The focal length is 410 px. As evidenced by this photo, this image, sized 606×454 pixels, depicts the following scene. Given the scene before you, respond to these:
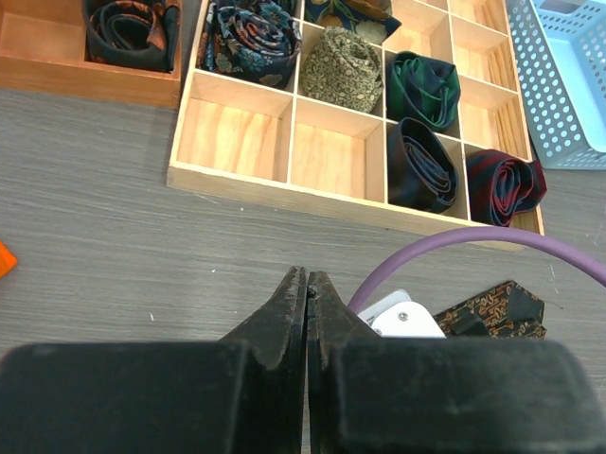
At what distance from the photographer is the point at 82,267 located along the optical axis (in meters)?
0.364

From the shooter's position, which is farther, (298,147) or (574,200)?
(574,200)

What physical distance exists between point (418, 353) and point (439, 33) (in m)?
0.649

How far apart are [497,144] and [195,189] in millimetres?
431

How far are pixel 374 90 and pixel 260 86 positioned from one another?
124 millimetres

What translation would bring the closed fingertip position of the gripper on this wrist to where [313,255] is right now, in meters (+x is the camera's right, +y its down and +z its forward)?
(0.011, 0.012, 0.290)

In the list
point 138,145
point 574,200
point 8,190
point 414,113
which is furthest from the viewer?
point 574,200

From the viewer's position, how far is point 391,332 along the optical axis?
0.252m

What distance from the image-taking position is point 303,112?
0.462 meters

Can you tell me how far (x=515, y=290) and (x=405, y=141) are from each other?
23.7 centimetres

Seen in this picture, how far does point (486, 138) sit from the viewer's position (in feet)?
1.899

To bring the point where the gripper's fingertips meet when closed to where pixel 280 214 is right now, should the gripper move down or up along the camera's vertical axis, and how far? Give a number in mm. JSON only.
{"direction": "up", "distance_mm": 33}

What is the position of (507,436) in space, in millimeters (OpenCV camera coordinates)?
(15, 15, 29)

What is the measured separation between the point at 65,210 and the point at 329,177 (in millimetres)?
269

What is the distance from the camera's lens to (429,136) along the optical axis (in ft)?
1.532

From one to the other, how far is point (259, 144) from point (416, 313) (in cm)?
27.7

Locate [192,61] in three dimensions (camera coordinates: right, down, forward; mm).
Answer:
(-110, -166, 411)

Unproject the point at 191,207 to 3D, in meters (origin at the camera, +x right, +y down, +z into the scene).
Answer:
(-0.111, -0.020, 0.413)

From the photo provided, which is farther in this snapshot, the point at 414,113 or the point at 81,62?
the point at 414,113

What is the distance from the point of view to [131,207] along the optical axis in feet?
1.294

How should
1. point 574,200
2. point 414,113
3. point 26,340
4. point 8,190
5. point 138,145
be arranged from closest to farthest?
point 26,340, point 8,190, point 138,145, point 414,113, point 574,200

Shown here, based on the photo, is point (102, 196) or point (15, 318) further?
point (102, 196)

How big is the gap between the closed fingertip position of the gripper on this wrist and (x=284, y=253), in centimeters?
28.1

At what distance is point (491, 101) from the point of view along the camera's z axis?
0.582 m

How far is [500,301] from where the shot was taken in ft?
1.614

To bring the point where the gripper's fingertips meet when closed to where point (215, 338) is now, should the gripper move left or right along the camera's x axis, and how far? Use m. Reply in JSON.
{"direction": "left", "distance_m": 0.082}

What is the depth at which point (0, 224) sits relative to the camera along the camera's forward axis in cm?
35.5
